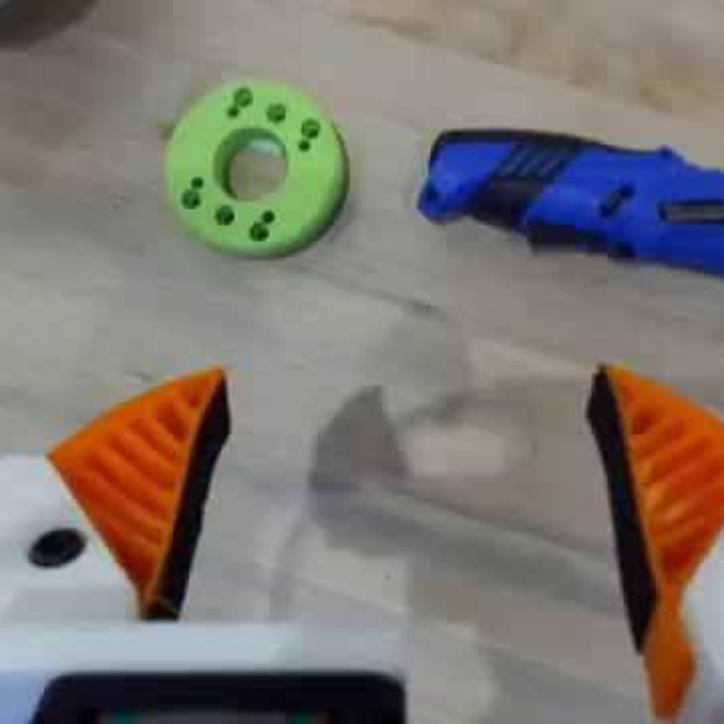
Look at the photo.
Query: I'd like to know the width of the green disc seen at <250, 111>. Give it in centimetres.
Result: 8.9 centimetres
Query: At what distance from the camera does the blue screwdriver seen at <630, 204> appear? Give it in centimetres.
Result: 32.5 centimetres
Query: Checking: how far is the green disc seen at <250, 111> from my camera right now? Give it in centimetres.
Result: 36.6 centimetres
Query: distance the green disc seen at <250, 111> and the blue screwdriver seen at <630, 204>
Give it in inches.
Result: 7.4 inches
